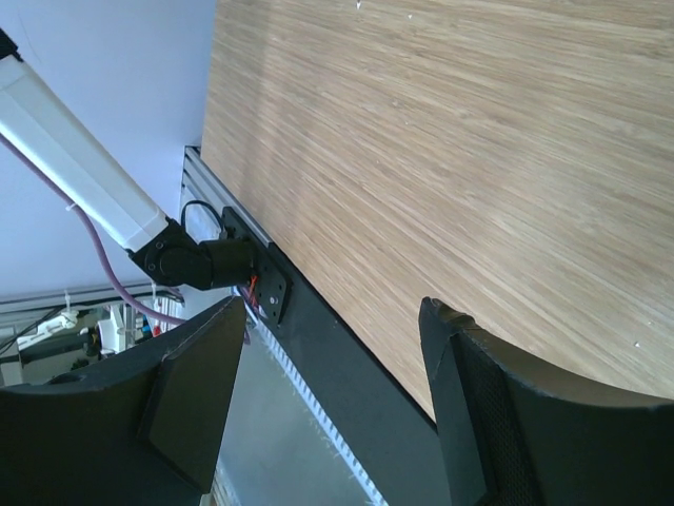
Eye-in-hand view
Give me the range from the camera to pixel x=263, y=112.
Approx. 49.6cm.
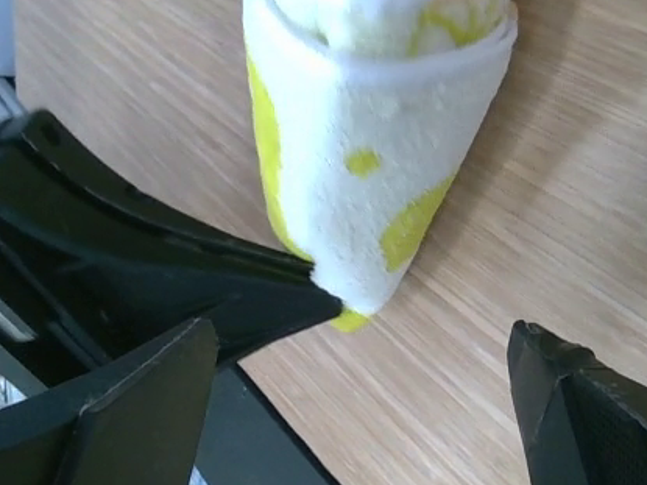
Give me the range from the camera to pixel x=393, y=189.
Approx. 17.6cm.
